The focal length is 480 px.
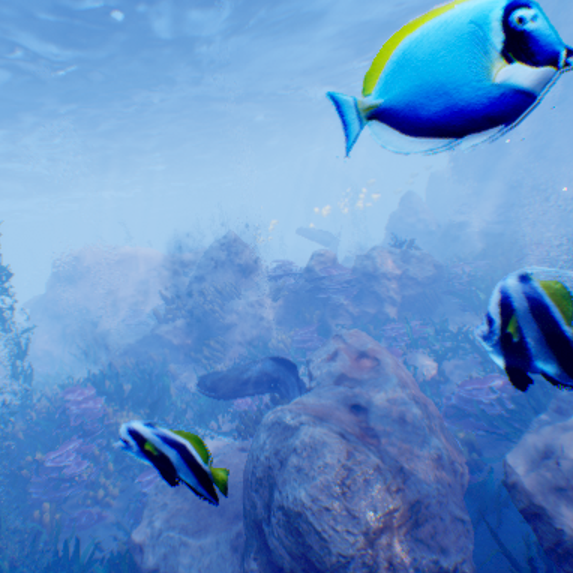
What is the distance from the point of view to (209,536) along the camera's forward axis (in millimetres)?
6664

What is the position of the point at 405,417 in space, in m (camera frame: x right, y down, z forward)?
(1.69, 1.90, 7.13)

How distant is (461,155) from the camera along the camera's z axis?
2888 cm

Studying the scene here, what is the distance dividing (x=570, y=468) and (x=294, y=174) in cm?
6114

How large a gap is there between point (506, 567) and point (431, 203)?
101 feet

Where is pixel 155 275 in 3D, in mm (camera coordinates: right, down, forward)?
(-6780, -581, 23958)

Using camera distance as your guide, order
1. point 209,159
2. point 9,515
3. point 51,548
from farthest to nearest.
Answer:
1. point 209,159
2. point 9,515
3. point 51,548

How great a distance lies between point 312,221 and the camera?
66.2 metres

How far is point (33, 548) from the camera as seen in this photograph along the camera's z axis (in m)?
7.71

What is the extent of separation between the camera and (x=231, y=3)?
56.4ft

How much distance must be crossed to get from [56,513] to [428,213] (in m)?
23.1

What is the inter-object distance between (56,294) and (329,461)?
2168 centimetres

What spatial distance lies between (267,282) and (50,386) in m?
9.25

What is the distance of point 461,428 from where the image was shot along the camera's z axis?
967 centimetres

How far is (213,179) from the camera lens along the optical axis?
6147cm

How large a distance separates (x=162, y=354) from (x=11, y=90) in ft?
47.8

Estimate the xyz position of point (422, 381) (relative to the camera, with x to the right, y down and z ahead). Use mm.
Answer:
(3057, 2186, 11351)

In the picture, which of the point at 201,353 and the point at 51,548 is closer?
the point at 51,548

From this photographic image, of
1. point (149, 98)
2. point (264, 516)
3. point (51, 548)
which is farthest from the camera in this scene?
point (149, 98)

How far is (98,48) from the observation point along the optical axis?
18.2 m

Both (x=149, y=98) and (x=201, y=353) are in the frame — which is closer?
(x=201, y=353)

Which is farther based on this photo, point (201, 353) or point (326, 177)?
point (326, 177)

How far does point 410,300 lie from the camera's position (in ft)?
48.0
